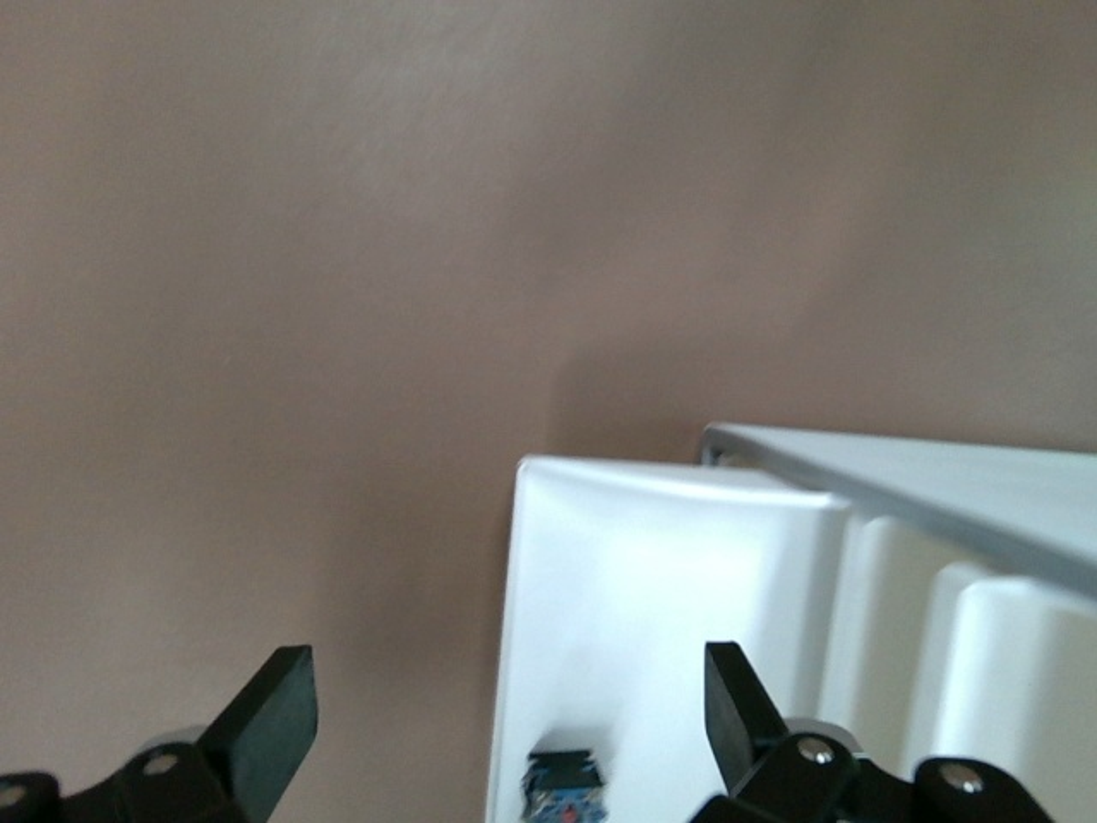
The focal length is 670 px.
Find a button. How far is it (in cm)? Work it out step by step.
Location: (564, 786)
Edge pixels: (521, 786), (604, 786)
Size in pixels = 604 - 521 = 83 px
Real size ≈ 3.9 cm
Depth = focal length · real size / size in pixels = 670 · 3.9 / 83 = 31.5 cm
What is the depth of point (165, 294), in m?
0.34
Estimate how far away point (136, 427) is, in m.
0.35
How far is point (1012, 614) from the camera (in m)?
0.19
